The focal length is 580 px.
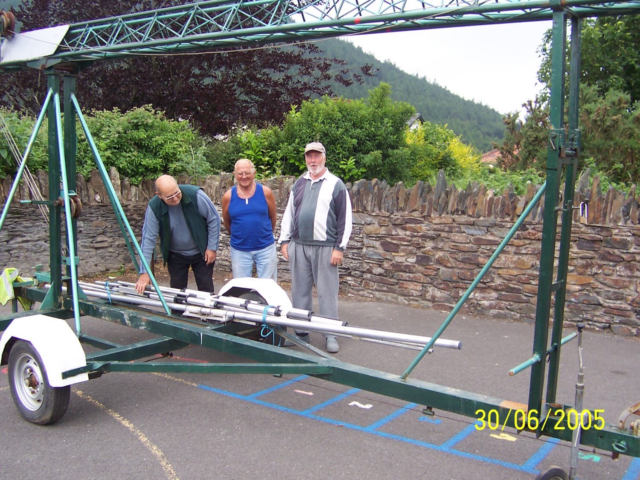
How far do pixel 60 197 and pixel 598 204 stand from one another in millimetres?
5861

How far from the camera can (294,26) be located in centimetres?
439

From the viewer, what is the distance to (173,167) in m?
11.1

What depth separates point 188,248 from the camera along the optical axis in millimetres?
6184

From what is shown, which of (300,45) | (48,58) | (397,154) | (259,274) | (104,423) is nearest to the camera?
(104,423)

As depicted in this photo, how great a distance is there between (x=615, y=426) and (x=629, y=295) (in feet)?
13.4

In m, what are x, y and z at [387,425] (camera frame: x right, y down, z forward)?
(0.52, 1.44, 4.49)

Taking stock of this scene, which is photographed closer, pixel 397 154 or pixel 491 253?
pixel 491 253

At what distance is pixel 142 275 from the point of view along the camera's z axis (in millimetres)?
5570

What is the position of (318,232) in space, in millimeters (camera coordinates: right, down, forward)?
(-20, -80, 6027)

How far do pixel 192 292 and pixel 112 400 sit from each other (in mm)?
1136

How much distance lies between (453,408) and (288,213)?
11.0ft

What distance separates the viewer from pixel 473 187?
7.61m

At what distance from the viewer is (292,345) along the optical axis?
6.23 m

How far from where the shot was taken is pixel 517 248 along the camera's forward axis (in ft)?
24.1

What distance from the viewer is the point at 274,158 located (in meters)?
12.0

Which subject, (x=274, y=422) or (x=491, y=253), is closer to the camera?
(x=274, y=422)

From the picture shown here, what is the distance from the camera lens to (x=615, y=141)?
12.1 metres

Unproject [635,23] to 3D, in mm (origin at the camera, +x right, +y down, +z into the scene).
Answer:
(10450, -7189, 19172)

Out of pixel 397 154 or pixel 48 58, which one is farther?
pixel 397 154

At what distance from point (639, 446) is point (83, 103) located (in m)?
17.3

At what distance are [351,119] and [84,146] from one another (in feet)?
17.2

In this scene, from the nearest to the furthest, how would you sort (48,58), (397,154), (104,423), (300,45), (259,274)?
(104,423)
(48,58)
(259,274)
(397,154)
(300,45)
